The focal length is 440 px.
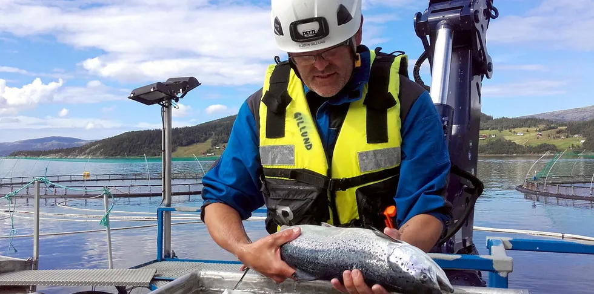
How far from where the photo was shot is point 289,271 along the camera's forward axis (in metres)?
1.85

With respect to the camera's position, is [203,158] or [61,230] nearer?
[61,230]

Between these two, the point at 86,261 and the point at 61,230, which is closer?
the point at 86,261

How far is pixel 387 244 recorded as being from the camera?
1701 mm

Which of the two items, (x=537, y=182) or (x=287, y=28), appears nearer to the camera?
(x=287, y=28)

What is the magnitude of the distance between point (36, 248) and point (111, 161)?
27577mm

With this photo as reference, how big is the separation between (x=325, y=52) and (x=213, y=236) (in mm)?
1116

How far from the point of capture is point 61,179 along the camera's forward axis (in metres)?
51.0

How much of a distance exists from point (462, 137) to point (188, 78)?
13.7 feet

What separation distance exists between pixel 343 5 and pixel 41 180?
5.98 meters

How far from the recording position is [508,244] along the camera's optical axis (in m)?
3.12

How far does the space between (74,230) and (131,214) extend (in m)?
5.28

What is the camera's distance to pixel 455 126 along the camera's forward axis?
5.18m

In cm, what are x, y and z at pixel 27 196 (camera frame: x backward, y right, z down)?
(-2923, -1786, 327)

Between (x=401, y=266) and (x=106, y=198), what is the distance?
655cm

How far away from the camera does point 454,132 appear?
518cm

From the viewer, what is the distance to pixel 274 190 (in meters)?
2.40

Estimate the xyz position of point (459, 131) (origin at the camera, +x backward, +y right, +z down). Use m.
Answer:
(-5.19, 1.91, -0.18)

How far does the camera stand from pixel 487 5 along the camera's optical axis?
17.6 feet

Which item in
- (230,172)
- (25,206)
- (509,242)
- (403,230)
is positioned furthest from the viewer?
(25,206)

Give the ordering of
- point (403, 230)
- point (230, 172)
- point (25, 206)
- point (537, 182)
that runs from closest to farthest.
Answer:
point (403, 230), point (230, 172), point (25, 206), point (537, 182)

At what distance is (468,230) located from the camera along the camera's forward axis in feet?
17.1

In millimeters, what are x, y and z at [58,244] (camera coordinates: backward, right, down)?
(-15047, -8136, 3339)
